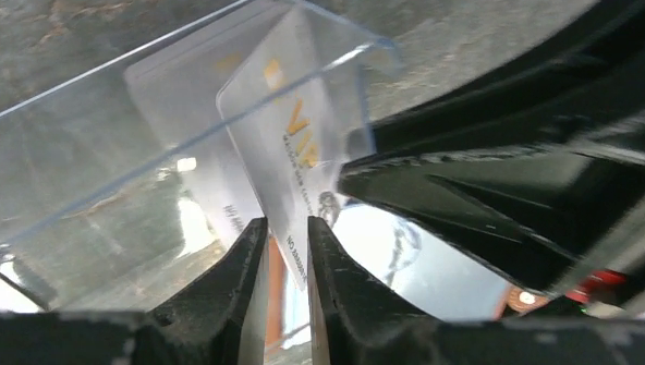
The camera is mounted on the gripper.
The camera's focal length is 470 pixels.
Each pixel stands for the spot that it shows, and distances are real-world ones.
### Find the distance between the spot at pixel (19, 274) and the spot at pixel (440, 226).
15.7 cm

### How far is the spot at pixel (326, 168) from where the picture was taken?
17.8 cm

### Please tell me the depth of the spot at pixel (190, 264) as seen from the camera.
21.2 cm

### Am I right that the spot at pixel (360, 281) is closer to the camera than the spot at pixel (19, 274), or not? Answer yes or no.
yes

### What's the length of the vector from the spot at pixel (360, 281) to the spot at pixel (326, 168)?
8.7 cm

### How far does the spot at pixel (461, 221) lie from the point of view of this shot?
16.9 cm

